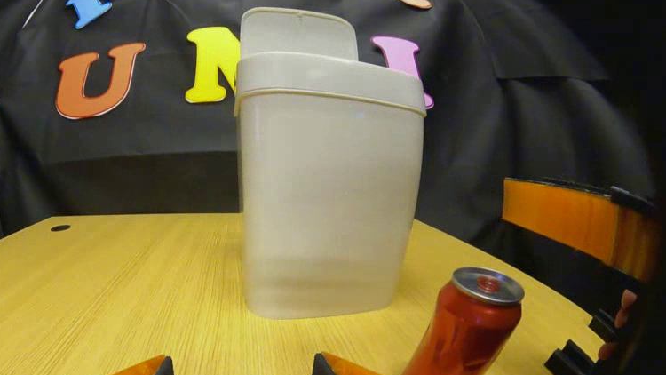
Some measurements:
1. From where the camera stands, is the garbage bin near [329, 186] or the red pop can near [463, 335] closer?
the red pop can
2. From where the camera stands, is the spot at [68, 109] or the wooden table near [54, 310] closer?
the wooden table near [54, 310]
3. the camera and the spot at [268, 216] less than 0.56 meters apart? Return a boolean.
true
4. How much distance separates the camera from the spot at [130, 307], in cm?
21.3 centimeters
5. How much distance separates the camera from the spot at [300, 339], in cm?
22.5 centimeters
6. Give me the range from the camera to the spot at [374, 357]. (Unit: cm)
20.7 centimeters
